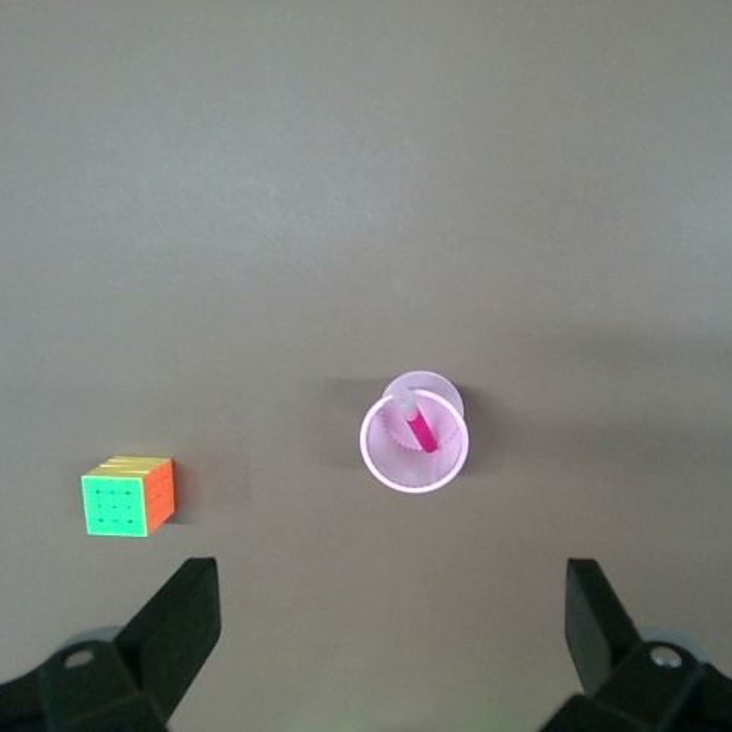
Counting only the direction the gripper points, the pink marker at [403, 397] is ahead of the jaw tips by 31.5 cm.
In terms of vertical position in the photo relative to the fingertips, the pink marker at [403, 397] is further up.
